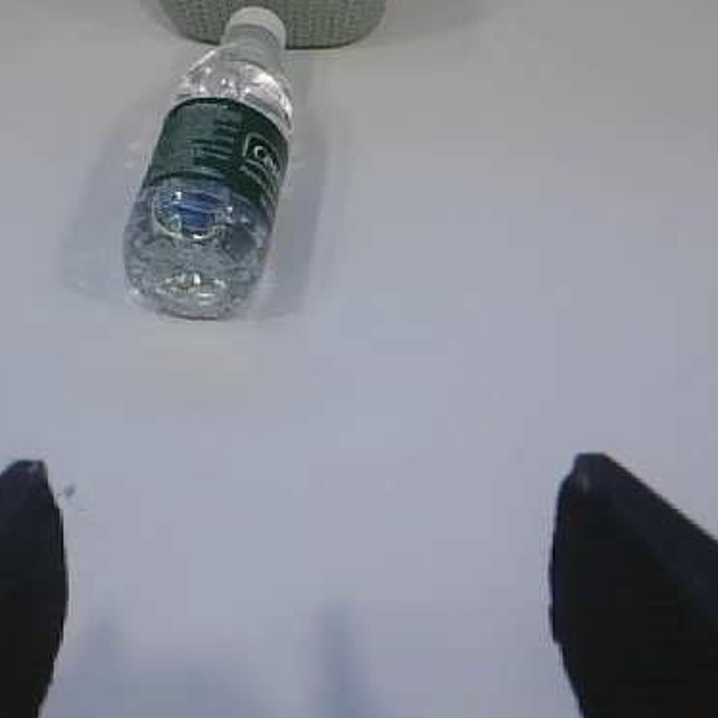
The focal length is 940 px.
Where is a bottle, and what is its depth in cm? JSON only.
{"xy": [200, 223], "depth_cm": 38.1}
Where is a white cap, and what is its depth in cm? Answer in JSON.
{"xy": [263, 18], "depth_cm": 48.6}
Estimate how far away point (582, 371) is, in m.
0.40
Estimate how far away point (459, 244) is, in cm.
44.5
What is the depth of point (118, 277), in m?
0.43
